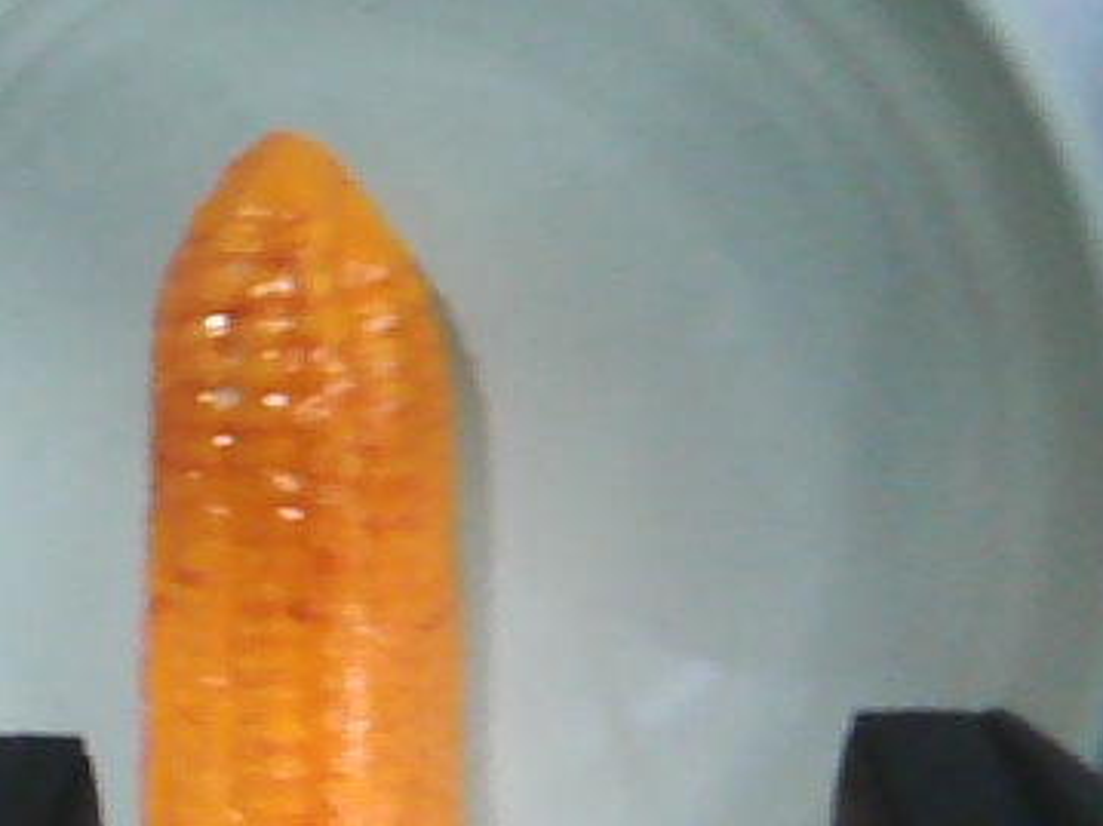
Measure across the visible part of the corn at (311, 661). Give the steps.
Real size: about 3.9 cm
Edge pixels: (145, 661), (462, 661)
Apparent size = 462 - 145 = 317 px
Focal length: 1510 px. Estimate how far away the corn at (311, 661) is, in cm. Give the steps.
Distance from the camera = focal length * real size / apparent size = 1510 * 3.9 / 317 = 18.6 cm
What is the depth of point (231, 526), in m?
0.178
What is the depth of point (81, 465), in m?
0.222
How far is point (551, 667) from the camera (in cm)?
20.7
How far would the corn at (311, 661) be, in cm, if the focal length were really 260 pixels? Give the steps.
Distance from the camera = focal length * real size / apparent size = 260 * 3.9 / 317 = 3.2 cm
